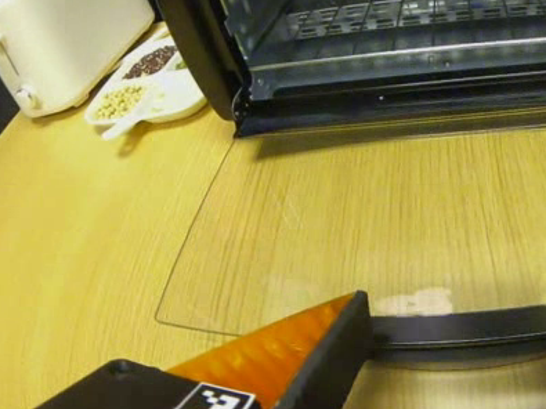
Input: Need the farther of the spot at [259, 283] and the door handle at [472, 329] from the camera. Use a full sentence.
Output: Seen from the camera, of the spot at [259, 283] and the door handle at [472, 329] the further one is the spot at [259, 283].
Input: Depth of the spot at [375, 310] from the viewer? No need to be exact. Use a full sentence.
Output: From the lens, the spot at [375, 310] is about 19 cm away.
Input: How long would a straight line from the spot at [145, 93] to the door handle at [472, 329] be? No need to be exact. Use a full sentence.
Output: As the crow flies, the spot at [145, 93] to the door handle at [472, 329] is 35 cm.
